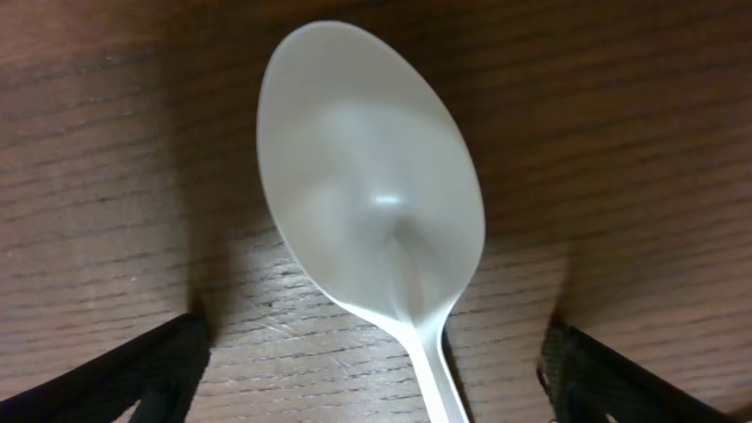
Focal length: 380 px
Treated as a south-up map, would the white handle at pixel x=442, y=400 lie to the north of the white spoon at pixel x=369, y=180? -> Yes
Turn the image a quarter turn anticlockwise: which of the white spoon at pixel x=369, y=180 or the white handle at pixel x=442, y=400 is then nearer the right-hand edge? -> The white handle
